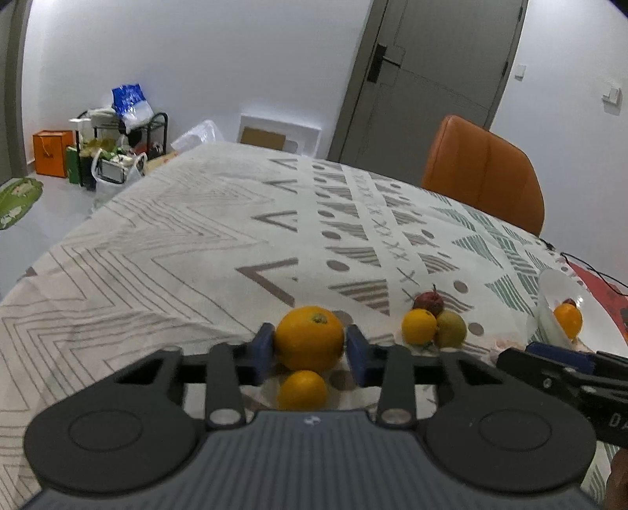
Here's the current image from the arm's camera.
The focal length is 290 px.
> Which one is more in the foreground, point (464, 331) or point (198, 213)? Tell me briefly.
point (464, 331)
> Based on this photo, what's the distance between point (510, 278) and point (169, 178) in millimetres? No need to be exact. Tell me briefly.
Roughly 431 mm in a straight line.
> Compute the depth of point (357, 323) in camera coordinates. Give it in millimetres. No need to be exact. Tell me briefly.
The camera is 201 mm from point (357, 323).
> Are the camera and point (520, 137) more than 500 mm apart?
Yes
> How far back from the lens is point (169, 178) in millimetres? No need to be exact. Tell me briefly.
Looks like 300 mm.
> Please tell me the depth of point (120, 292) as seen from the camera. Give it in millimetres. No need to be exact. Tell me briefly.
Close to 163 mm.
> distance from camera to point (510, 278) in millimetres? No need to be exact. Tell me briefly.
That's 306 mm.
